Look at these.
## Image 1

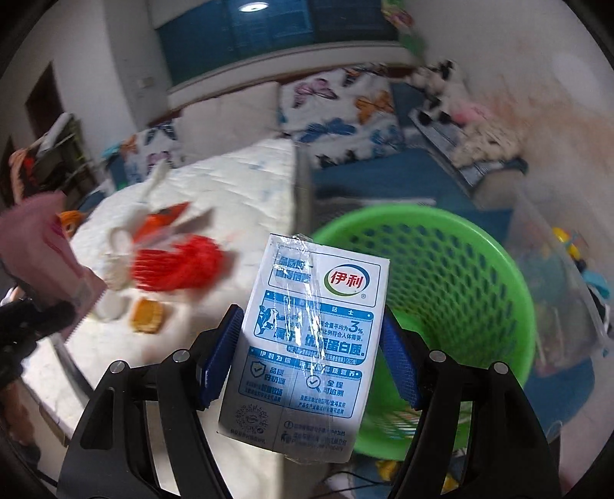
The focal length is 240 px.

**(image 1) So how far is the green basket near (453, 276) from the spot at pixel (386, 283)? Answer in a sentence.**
My estimate is 23.7 cm.

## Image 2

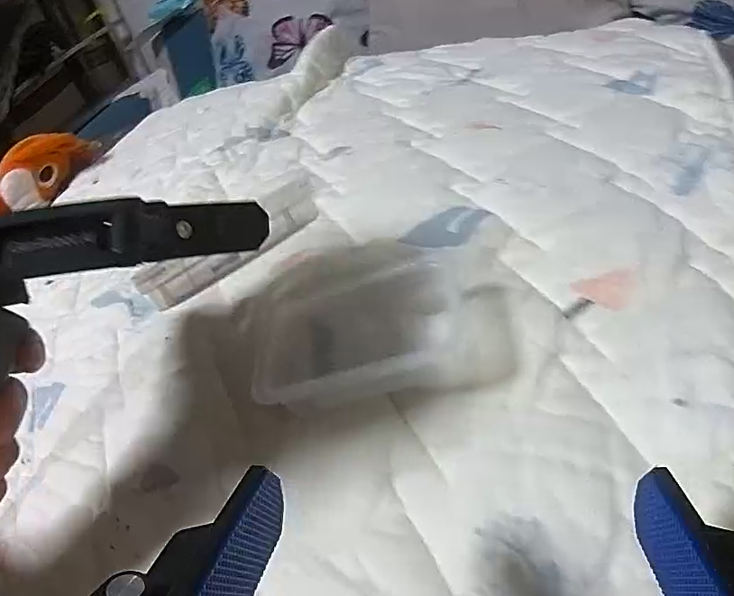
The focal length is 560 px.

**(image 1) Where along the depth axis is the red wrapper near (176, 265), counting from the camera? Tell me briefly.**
21.8 cm from the camera.

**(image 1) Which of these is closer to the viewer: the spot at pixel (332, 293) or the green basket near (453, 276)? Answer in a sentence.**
The spot at pixel (332, 293) sits closer.

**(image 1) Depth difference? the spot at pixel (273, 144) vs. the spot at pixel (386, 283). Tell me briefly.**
42.4 cm.

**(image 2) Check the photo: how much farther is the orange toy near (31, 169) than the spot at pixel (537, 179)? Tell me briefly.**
34.0 cm, approximately.

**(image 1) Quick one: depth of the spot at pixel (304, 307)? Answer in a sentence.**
It's 10.3 cm away.

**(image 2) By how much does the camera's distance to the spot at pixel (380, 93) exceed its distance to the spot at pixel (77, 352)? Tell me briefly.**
Roughly 11.5 cm.

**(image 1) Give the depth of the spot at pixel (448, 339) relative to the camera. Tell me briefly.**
31.3 cm.

